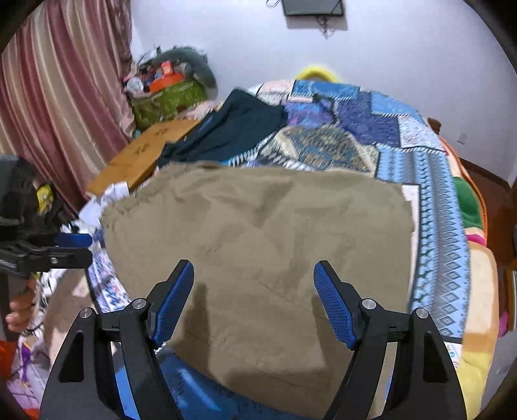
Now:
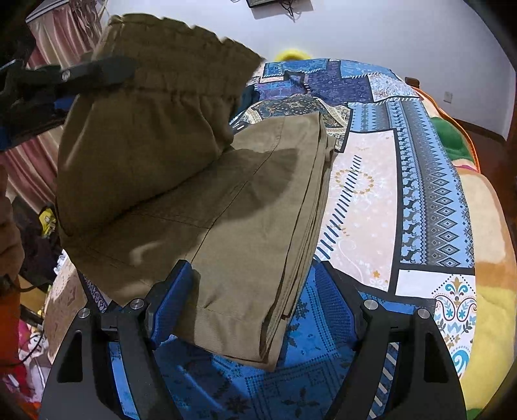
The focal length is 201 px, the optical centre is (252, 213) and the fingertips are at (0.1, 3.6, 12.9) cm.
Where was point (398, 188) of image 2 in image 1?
[416, 255]
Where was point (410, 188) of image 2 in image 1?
[426, 257]
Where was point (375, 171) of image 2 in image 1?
[397, 233]
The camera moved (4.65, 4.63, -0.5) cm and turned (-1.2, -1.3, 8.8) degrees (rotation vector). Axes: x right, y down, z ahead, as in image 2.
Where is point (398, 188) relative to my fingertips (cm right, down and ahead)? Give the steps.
Same point in image 1: (416, 255)
Lens distortion: too large to triangulate
Estimated depth ≈ 18.8 cm
Right of the camera ≈ 17.0 cm
Down from the camera ≈ -3.0 cm
Offset = (right, down, depth) − fingertips = (17.0, -3.0, 18.8) − (0.1, 3.6, 12.9) = (16.9, -6.6, 5.9) cm
Between the fingers? no
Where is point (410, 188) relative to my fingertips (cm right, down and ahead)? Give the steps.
Same point in image 1: (426, 257)
Lens distortion: too large to triangulate
Estimated depth ≈ 17.6 cm
Right of the camera ≈ 18.0 cm
Down from the camera ≈ -3.0 cm
Offset = (right, down, depth) − fingertips = (18.0, -3.0, 17.6) − (0.1, 3.6, 12.9) = (17.9, -6.6, 4.7) cm
Between the fingers? no
